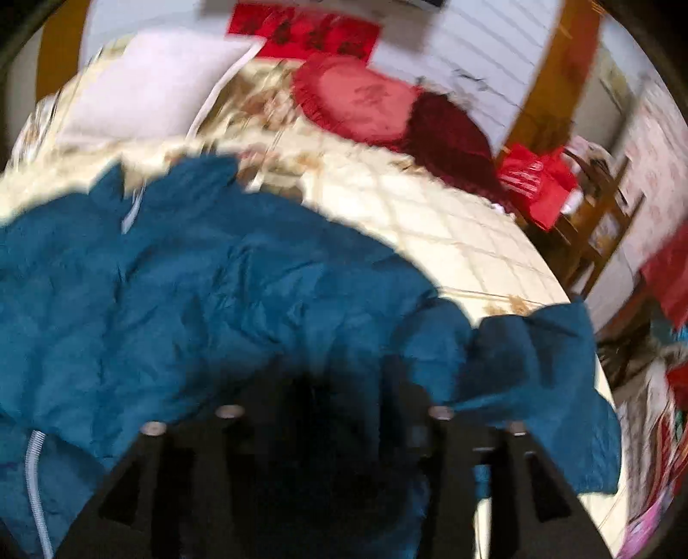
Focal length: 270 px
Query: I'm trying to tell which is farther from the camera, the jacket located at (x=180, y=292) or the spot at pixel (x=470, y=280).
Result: spot at pixel (x=470, y=280)
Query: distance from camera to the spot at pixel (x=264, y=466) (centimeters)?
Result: 6.0
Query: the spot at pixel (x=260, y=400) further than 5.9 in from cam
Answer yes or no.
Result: no
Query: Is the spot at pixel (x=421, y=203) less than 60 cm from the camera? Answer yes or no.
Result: yes
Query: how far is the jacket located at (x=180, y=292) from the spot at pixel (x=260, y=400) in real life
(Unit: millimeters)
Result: 88
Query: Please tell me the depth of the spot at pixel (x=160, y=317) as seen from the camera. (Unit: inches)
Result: 4.7
